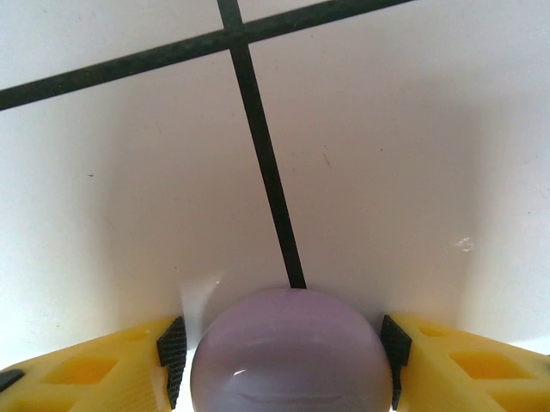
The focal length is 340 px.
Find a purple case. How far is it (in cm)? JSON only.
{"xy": [288, 352], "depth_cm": 7.2}
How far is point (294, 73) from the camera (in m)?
0.07
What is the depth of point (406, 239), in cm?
8.4
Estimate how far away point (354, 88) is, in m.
0.07
